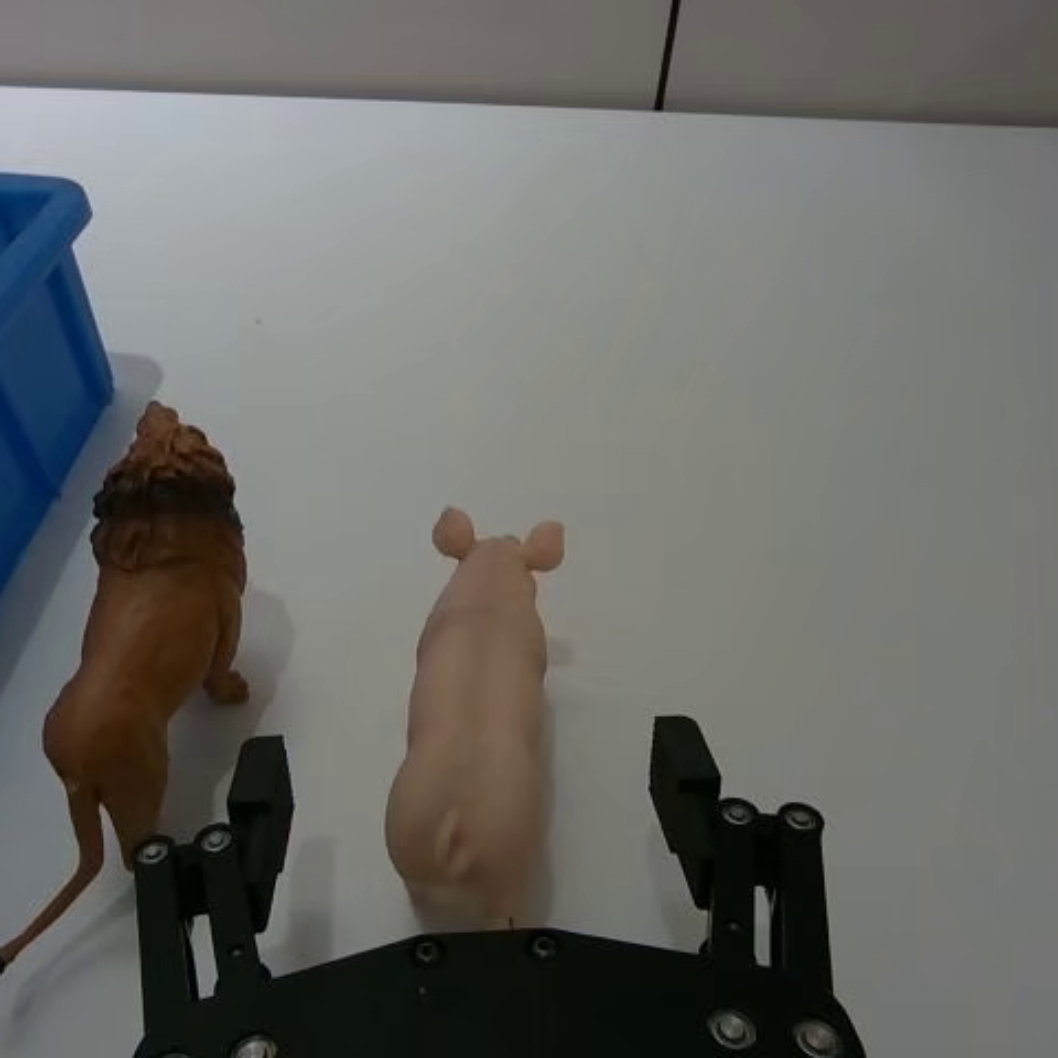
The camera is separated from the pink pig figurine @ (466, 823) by 6.3 inches.
